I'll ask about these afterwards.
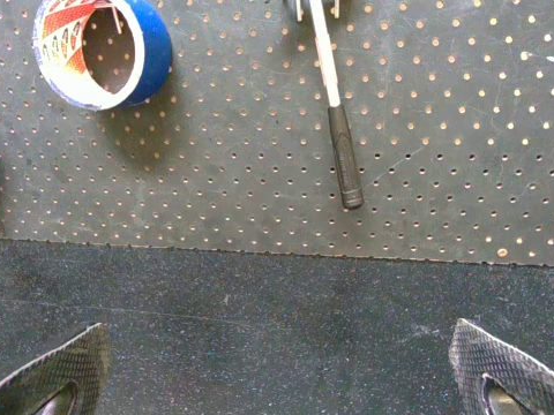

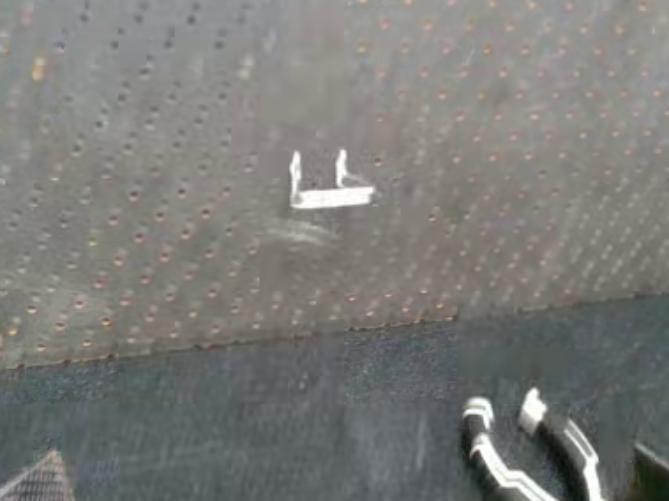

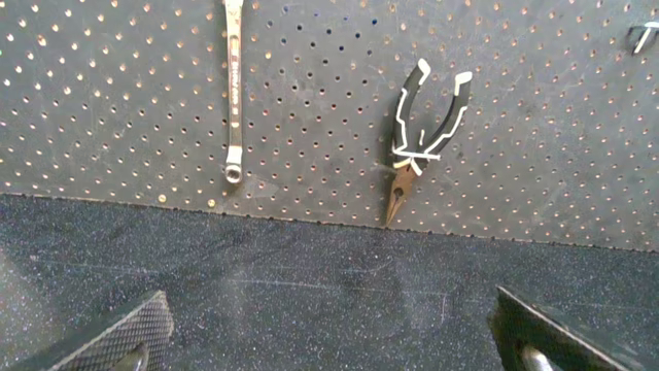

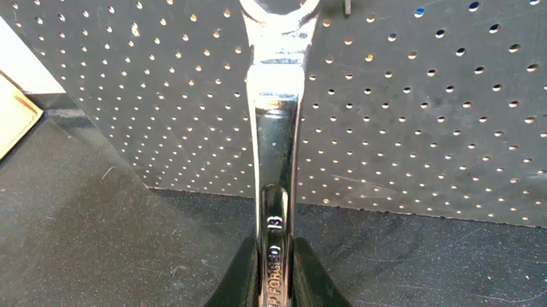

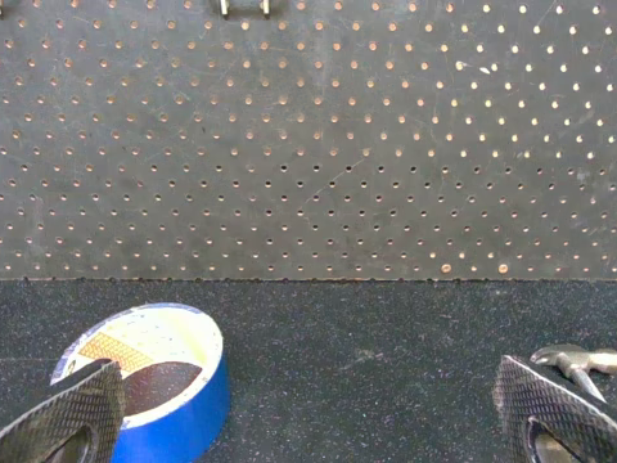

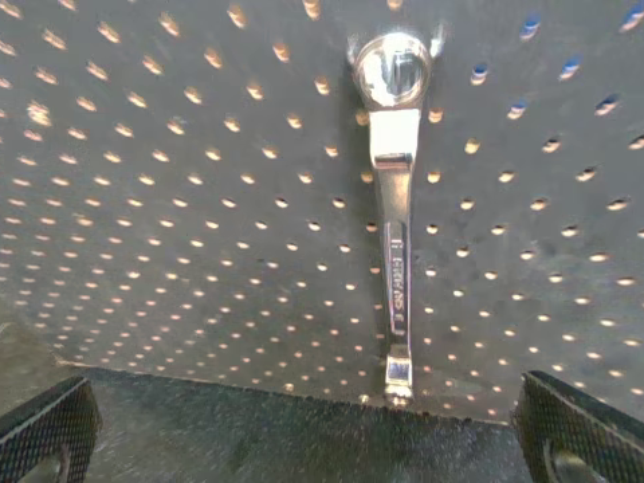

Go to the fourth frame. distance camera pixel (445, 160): approximately 0.232 m
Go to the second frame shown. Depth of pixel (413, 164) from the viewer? approximately 0.358 m
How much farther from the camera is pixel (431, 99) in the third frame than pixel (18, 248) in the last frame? 0.059 m
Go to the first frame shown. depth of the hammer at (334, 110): approximately 0.316 m
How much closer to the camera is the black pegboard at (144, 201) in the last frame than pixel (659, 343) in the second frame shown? 0.180 m
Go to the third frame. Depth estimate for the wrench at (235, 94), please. approximately 0.309 m
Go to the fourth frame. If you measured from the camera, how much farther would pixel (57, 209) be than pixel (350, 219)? approximately 0.110 m
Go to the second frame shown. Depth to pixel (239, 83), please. approximately 0.314 m
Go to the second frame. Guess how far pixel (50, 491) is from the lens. approximately 0.088 m
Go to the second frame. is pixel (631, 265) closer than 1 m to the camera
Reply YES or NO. YES
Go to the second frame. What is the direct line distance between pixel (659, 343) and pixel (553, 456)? approximately 0.153 m
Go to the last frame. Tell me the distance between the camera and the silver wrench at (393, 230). approximately 0.174 m
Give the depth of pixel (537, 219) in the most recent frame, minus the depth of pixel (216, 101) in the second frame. -0.138 m
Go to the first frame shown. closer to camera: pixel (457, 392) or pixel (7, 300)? pixel (457, 392)
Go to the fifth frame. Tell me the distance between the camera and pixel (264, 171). approximately 0.339 m
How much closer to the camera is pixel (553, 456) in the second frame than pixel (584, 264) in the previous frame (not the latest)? 0.079 m
